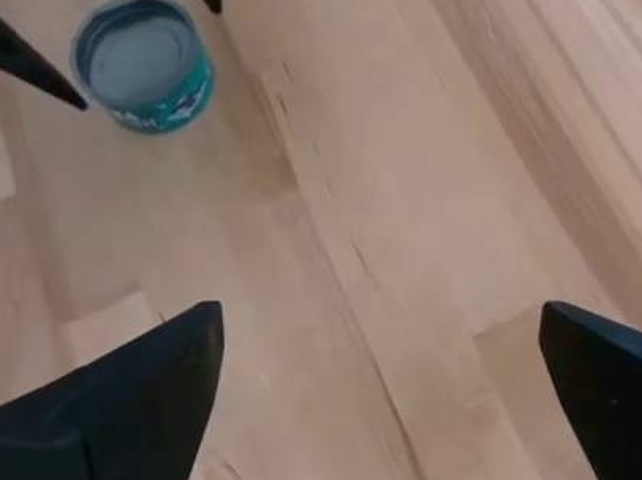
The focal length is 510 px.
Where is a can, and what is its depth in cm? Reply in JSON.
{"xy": [139, 56], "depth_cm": 25.7}
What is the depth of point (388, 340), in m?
0.242
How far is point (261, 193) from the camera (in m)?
0.265
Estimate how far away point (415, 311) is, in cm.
24.5
